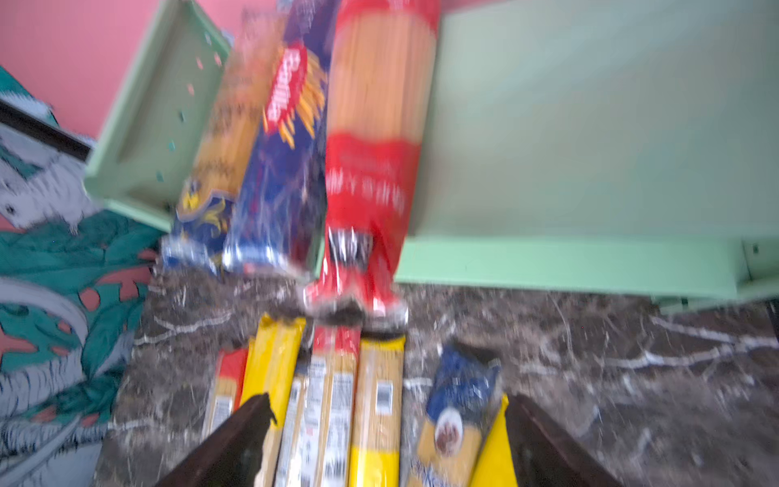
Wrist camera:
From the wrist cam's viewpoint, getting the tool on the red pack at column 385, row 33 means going up.
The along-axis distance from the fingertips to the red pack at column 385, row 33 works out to 18.1 cm.
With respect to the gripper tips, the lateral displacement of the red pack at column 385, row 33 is 0.2 cm to the right.
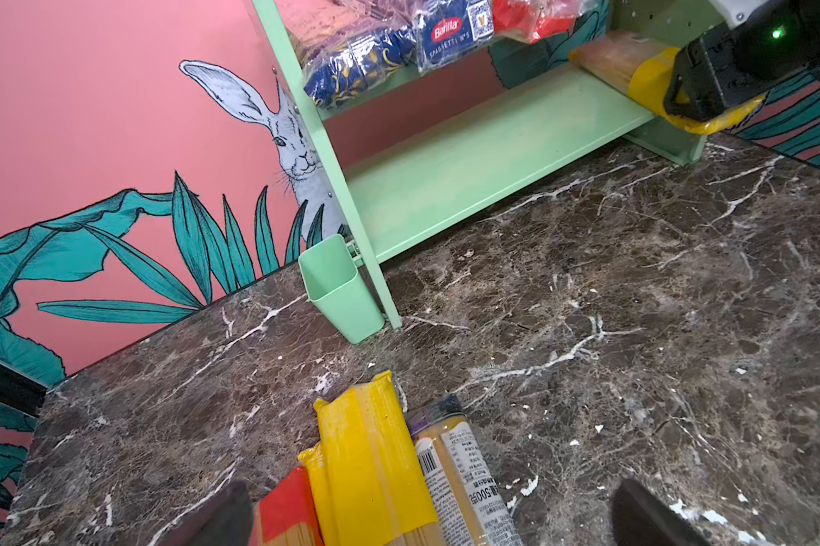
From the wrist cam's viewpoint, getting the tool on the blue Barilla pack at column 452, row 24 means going up.
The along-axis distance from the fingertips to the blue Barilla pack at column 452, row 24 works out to 24.0 cm.
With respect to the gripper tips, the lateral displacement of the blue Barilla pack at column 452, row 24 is 2.0 cm to the right.
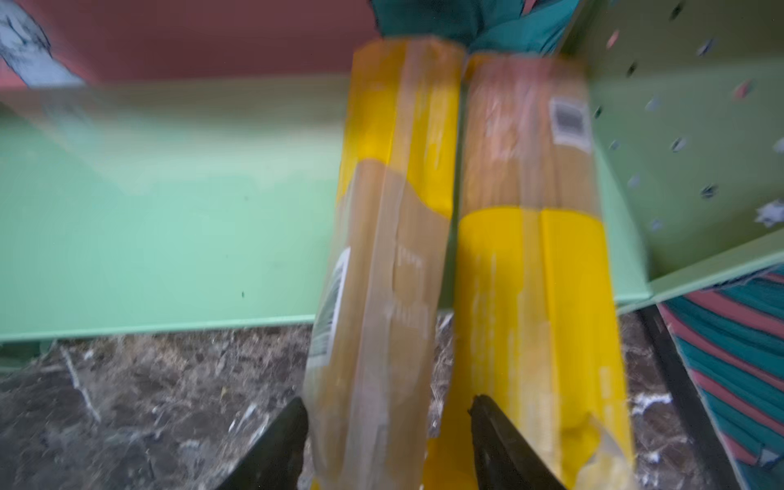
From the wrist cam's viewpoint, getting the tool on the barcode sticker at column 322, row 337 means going up.
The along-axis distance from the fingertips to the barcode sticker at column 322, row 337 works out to 1.1 cm.
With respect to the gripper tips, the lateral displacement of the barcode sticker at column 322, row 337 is 2.2 cm to the left.
